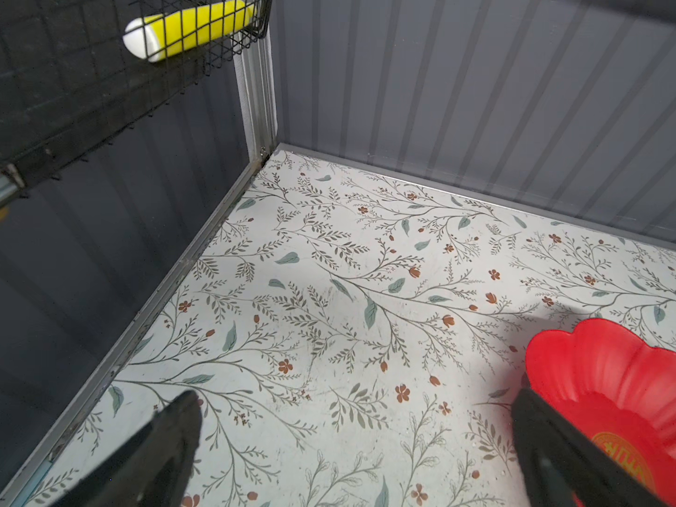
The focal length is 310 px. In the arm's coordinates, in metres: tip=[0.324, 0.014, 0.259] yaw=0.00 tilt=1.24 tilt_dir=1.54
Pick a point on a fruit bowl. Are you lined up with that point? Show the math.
Fruit bowl: at (651, 408)
Spot straight below the gripper: (325, 505)
Gap right in the picture ≈ 0.348 m
Gap up in the picture ≈ 0.074 m
Picture right, in the arm's axes = (cos(yaw), sin(yaw)) = (cos(0.00), sin(0.00)) = (1.000, 0.000)
Picture up, in the arm's axes = (-sin(yaw), cos(yaw)) = (0.000, 1.000)
Move = gap right × picture right + gap up × picture up = 0.348 × (1.000, 0.000) + 0.074 × (0.000, 1.000) = (0.348, 0.074) m
New position = tip + move = (0.324, 0.014) + (0.348, 0.074) = (0.672, 0.088) m
Distance to move = √(0.348² + 0.074²) = 0.356 m
Lined up (within 0.02 m)? 0.356 ≥ 0.02, so no
